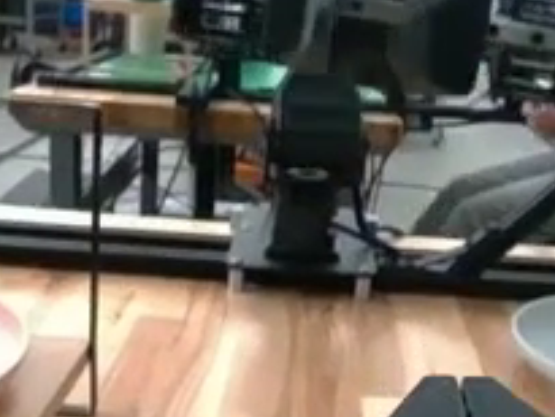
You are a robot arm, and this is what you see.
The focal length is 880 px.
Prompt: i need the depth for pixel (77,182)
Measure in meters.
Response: 1.850 meters

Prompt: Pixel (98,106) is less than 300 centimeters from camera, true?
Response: yes

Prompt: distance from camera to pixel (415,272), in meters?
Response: 0.741 meters

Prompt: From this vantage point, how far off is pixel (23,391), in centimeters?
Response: 46.6 centimeters

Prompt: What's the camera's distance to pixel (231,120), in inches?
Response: 66.9 inches

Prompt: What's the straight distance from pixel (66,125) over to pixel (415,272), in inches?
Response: 44.7 inches

